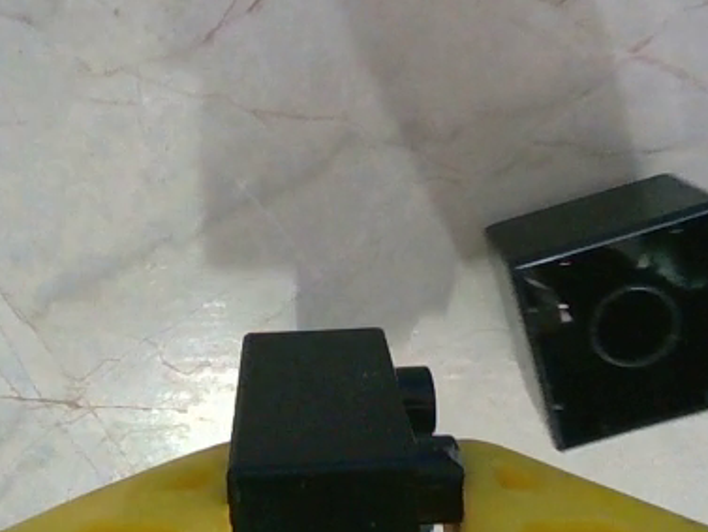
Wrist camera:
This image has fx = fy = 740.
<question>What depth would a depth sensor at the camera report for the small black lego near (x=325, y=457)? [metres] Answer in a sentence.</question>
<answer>In this image, the depth of the small black lego near (x=325, y=457) is roughly 0.075m.</answer>
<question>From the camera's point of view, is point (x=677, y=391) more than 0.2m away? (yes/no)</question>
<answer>no</answer>
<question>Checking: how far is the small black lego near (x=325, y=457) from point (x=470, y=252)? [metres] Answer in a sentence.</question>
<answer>The estimated distance from point (x=470, y=252) to the small black lego near (x=325, y=457) is 0.061m.</answer>
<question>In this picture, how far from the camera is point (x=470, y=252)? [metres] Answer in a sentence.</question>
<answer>By my estimate, point (x=470, y=252) is 0.127m from the camera.</answer>
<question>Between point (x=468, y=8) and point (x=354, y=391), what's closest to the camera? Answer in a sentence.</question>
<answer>Between point (x=468, y=8) and point (x=354, y=391), the one that comes first in depth is point (x=354, y=391).</answer>
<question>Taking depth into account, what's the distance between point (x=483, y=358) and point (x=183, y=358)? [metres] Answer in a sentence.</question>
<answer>A straight line from point (x=483, y=358) to point (x=183, y=358) would be 0.054m long.</answer>
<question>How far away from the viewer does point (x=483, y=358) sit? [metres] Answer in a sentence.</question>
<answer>Point (x=483, y=358) is at a depth of 0.134m.</answer>
